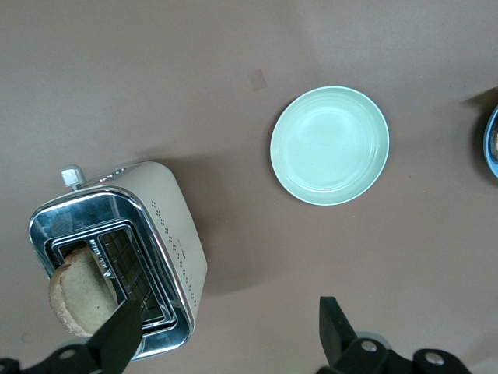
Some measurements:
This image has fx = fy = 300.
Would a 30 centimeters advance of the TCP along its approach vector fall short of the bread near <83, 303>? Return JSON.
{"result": false}
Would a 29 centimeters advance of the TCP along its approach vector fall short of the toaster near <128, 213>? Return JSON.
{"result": false}
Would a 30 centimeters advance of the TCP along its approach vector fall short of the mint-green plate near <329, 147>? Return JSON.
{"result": true}
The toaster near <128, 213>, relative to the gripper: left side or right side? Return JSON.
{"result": "left"}
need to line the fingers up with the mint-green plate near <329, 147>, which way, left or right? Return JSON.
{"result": "right"}
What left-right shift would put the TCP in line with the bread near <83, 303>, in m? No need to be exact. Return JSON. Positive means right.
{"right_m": -0.19}
